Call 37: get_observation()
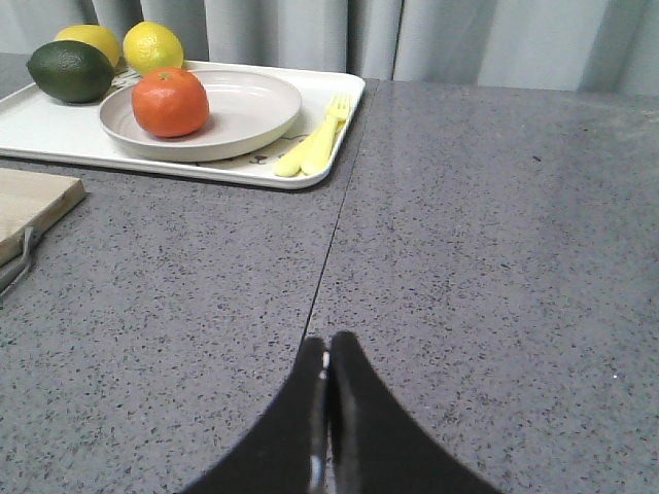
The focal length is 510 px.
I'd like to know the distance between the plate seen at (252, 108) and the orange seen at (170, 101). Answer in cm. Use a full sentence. Measured in 3D, the distance from the plate seen at (252, 108) to the orange seen at (170, 101) is 12.4 cm.
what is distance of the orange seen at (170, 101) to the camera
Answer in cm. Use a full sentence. In camera coordinates, the orange seen at (170, 101) has a depth of 46.6 cm.
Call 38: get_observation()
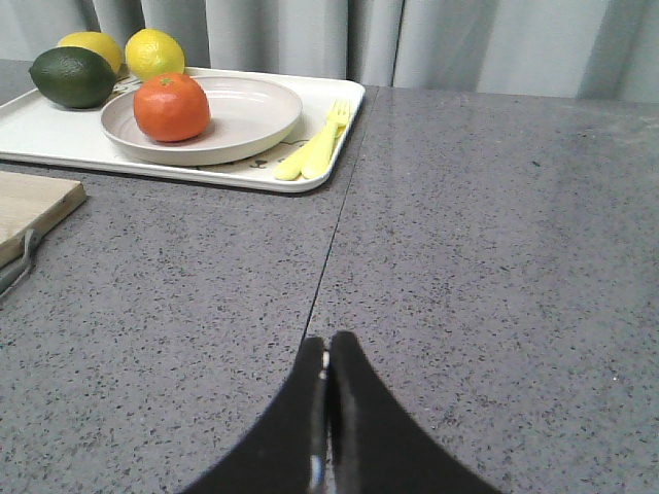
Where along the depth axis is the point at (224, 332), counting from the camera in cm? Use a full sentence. The camera's distance to the point at (224, 332) comes out to 30.5 cm.
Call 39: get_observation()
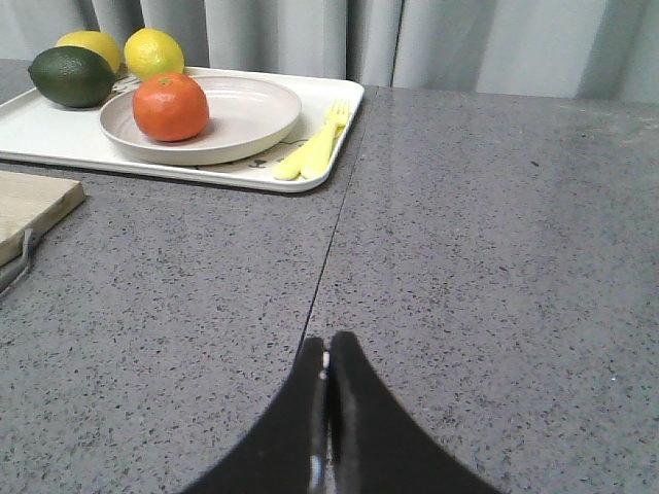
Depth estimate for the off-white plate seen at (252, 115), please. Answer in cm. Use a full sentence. The camera's distance to the off-white plate seen at (252, 115) comes out to 56.4 cm.
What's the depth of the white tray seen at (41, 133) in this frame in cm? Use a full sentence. Along the camera's viewing axis, the white tray seen at (41, 133) is 52.6 cm out.
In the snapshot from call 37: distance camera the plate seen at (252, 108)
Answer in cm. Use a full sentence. Seen from the camera, the plate seen at (252, 108) lies at a depth of 57.3 cm.
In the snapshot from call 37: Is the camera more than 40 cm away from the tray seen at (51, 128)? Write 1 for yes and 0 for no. 1
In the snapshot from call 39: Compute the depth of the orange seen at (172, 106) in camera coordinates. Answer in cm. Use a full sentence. The z-distance from the camera to the orange seen at (172, 106) is 47.1 cm.
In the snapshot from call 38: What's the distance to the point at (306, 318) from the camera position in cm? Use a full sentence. Measured from the camera, the point at (306, 318) is 31.5 cm away.
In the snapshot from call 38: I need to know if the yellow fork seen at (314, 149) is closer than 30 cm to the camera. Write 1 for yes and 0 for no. 0
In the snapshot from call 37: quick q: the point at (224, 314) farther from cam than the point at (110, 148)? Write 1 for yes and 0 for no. 0
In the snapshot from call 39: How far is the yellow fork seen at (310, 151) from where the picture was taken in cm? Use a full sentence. By my estimate, the yellow fork seen at (310, 151) is 48.0 cm from the camera.
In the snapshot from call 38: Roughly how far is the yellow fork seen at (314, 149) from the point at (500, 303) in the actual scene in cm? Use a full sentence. A straight line from the yellow fork seen at (314, 149) to the point at (500, 303) would be 23.3 cm long.
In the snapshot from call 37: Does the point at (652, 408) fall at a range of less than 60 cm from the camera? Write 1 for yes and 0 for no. 1
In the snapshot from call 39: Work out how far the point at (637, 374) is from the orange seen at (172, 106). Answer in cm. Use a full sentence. distance from the point at (637, 374) to the orange seen at (172, 106) is roughly 41.5 cm
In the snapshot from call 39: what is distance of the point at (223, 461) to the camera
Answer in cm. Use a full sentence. The point at (223, 461) has a depth from the camera of 6.8 cm.
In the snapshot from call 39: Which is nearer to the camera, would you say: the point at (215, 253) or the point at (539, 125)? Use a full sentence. Between the point at (215, 253) and the point at (539, 125), the lens is nearest to the point at (215, 253).
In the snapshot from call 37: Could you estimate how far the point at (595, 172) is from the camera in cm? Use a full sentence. The depth of the point at (595, 172) is 46.7 cm.
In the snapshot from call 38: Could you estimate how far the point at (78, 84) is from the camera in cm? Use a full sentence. The z-distance from the camera to the point at (78, 84) is 54.9 cm.
